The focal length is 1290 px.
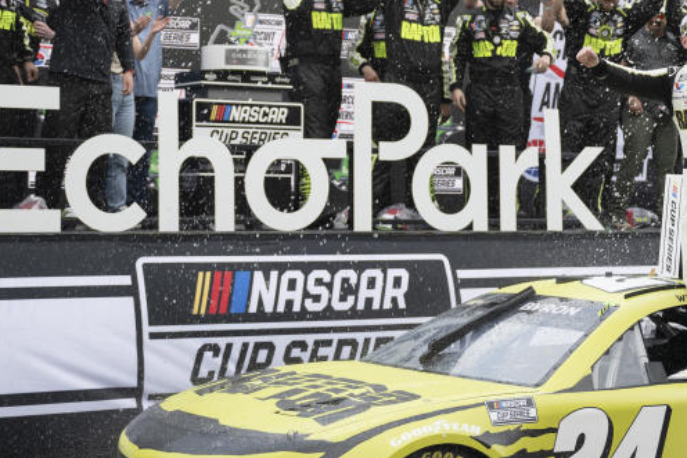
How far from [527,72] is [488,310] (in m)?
5.93

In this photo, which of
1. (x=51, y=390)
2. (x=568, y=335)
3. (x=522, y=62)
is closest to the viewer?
(x=568, y=335)

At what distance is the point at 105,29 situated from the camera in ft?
34.0

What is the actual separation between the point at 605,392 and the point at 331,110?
5.95m

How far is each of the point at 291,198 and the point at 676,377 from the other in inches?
213

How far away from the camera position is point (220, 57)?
34.7ft

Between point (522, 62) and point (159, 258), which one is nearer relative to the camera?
point (159, 258)

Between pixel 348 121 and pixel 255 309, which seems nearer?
pixel 255 309

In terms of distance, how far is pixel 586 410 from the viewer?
5697 mm

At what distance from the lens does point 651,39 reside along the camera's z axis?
12908 mm

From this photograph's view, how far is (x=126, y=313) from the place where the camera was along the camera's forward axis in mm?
8367

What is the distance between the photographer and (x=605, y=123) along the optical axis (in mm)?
12274

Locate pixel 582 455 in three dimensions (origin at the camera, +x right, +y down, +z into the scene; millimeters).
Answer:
(1052, 999, 5659)

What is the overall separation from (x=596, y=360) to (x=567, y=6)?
677 centimetres

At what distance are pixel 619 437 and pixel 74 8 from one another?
6247 millimetres

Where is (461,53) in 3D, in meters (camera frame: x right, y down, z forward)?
(1.09, -1.61, 11.74)

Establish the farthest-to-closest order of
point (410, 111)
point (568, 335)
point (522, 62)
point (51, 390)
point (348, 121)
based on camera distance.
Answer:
point (348, 121) → point (522, 62) → point (410, 111) → point (51, 390) → point (568, 335)

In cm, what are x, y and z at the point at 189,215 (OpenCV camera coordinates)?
(-134, -12, 1121)

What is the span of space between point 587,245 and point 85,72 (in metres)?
4.20

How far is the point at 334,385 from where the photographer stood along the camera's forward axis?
5.96 metres

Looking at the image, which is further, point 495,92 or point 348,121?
point 348,121

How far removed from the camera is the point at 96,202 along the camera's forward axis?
32.4 feet

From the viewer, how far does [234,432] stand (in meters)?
5.41
